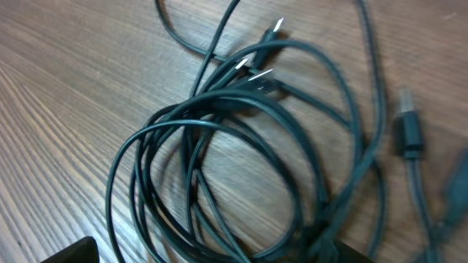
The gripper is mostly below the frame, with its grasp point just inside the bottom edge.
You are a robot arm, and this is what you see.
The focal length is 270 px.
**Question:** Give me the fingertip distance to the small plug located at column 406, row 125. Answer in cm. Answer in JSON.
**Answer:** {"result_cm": 10}

